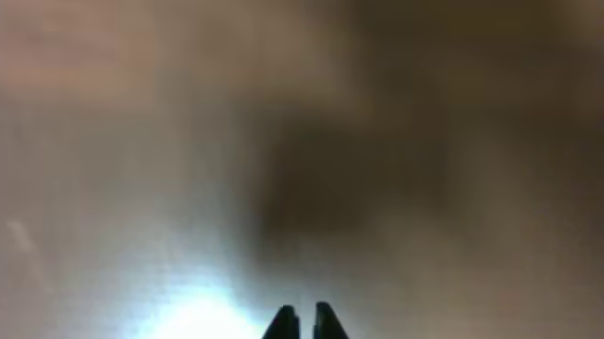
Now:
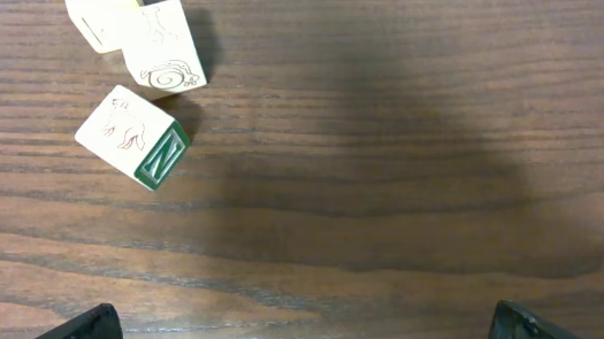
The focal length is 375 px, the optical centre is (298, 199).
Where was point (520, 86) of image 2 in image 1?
out of view
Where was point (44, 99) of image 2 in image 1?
out of view
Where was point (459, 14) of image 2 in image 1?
out of view
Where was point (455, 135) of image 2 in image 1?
out of view
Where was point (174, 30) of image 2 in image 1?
out of view
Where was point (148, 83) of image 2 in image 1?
out of view
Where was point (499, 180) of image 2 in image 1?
out of view
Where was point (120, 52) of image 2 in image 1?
out of view
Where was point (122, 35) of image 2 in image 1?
out of view
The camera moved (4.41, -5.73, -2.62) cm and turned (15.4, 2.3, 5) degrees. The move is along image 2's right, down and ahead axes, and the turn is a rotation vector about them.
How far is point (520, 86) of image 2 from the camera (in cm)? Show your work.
In image 1: out of view, so can't triangulate
Depth ≈ 20.5 cm
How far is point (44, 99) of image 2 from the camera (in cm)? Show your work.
In image 1: out of view, so can't triangulate
Depth ≈ 18.6 cm
